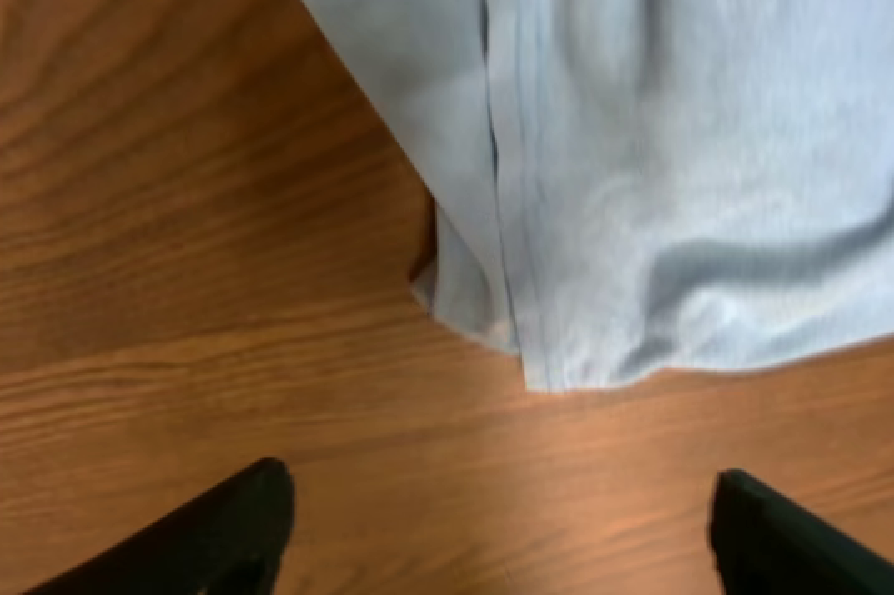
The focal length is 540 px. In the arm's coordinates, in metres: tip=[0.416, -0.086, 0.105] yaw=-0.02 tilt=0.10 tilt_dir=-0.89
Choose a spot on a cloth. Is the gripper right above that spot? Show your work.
Cloth: pixel (728, 169)
Spot straight below the gripper: (483, 231)
Gap right in the picture: about 0.084 m
Gap up in the picture: about 0.022 m
Picture right, in the arm's axes = (cos(yaw), sin(yaw)) = (cos(-0.02), sin(-0.02)) = (1.000, -0.020)
Picture up, in the arm's axes = (-sin(yaw), cos(yaw)) = (0.020, 1.000)
Move = gap right * picture right + gap up * picture up = 0.084 * (1.000, -0.020) + 0.022 * (0.020, 1.000) = (0.084, 0.020) m
New position = tip + move = (0.416, -0.086) + (0.084, 0.020) = (0.500, -0.066) m
Length of the move = sqrt(0.084^2 + 0.020^2) = 0.086 m
Lined up (within 0.02 m)? 0.086 >= 0.02, so no
